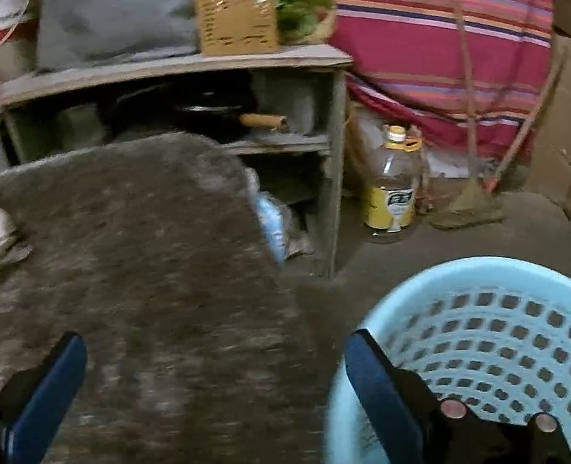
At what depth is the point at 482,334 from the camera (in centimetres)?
26.1

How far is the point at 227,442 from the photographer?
5.61 inches

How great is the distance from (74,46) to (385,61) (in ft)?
2.970

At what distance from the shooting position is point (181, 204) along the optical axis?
29.9cm

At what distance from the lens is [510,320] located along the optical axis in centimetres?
24.9

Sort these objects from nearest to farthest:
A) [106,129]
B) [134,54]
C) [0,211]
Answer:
1. [0,211]
2. [134,54]
3. [106,129]

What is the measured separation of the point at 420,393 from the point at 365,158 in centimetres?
103.7

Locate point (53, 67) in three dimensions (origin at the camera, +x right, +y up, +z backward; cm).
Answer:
(-59.1, 44.3, -76.0)

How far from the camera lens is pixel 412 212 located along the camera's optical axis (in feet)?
3.492

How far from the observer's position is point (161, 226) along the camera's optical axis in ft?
0.902

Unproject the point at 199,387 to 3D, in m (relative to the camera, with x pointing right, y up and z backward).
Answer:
(-0.040, -0.077, -0.166)

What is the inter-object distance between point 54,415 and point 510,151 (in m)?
1.540

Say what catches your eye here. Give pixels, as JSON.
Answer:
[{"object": "pale blue perforated plastic basket", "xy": [530, 377]}]

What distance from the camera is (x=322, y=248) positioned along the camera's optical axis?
959 millimetres

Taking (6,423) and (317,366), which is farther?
(317,366)

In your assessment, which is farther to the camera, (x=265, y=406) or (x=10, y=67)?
(x=10, y=67)

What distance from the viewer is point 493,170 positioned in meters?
1.281

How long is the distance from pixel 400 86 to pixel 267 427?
117.0 centimetres
